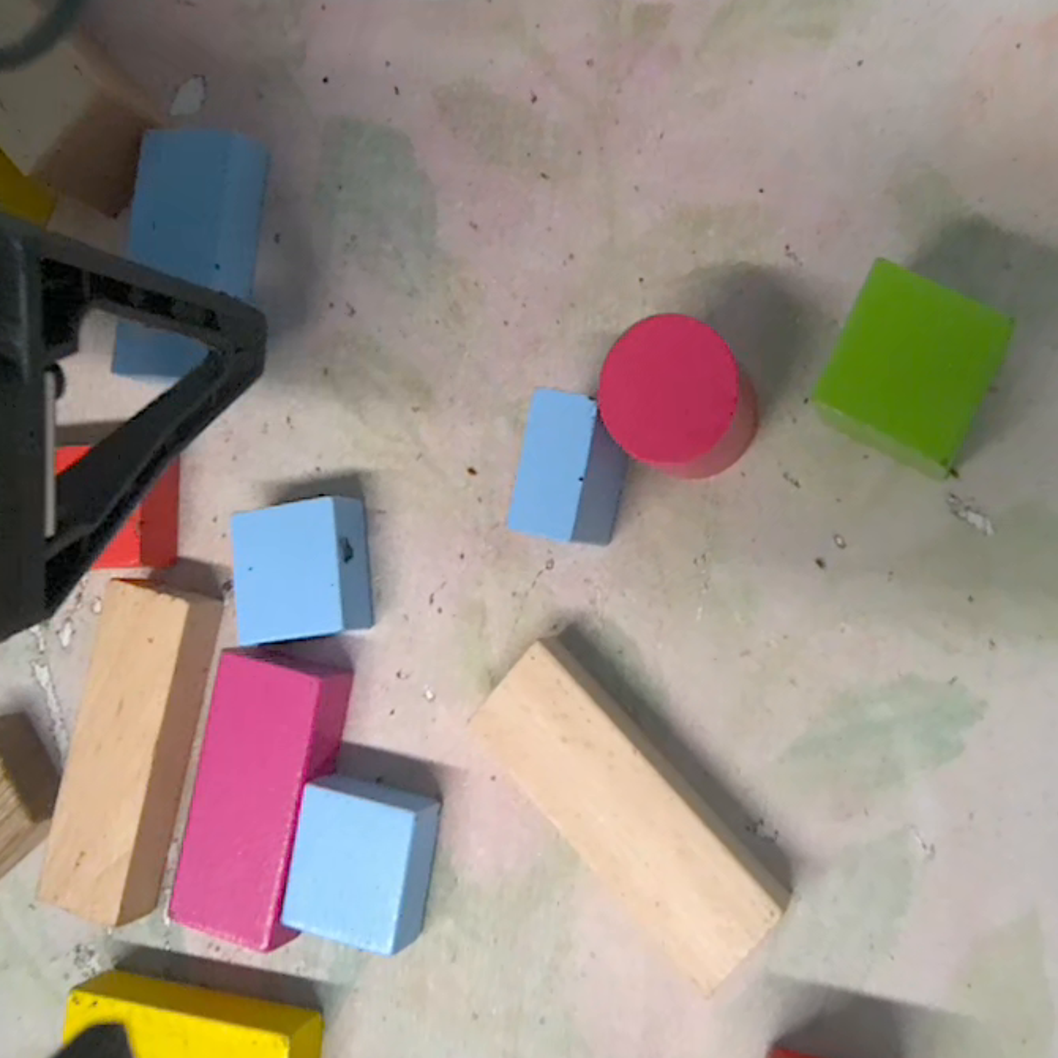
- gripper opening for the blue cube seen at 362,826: 3.2 cm
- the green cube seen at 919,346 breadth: 2.9 cm
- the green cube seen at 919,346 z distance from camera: 20.7 cm
